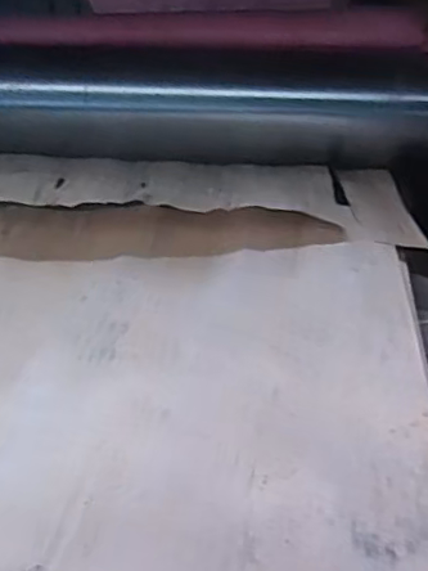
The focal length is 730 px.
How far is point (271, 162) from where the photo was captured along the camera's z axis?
1.428m

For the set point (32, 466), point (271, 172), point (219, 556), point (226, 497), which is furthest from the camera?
point (271, 172)

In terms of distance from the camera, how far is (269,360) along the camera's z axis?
92.8 cm

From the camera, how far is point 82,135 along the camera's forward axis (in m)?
1.414

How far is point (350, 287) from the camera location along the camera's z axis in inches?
41.34

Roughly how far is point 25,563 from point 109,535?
0.266 ft

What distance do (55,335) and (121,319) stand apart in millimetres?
96

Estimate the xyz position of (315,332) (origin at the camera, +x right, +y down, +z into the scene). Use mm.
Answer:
(132, 61, 967)

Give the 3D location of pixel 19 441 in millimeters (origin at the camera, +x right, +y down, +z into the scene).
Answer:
(-228, 183, 843)

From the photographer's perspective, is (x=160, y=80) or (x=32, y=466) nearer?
(x=32, y=466)

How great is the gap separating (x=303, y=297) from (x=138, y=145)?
0.559 meters

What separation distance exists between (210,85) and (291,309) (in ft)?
1.688

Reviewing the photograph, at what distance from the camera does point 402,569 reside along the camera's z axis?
57.8cm

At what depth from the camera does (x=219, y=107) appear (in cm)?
134.9

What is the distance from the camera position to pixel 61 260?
4.043 ft

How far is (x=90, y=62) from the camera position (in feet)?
4.555

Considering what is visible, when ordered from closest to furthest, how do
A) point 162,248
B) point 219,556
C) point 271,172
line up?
point 219,556 < point 162,248 < point 271,172

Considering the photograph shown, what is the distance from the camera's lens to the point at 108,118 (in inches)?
54.32

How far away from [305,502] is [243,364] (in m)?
0.272

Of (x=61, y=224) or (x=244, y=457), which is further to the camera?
(x=61, y=224)

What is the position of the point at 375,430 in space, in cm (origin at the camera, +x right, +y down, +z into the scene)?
(16.6, 14.8, 76.3)

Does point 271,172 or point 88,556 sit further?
point 271,172

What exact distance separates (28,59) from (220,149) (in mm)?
417
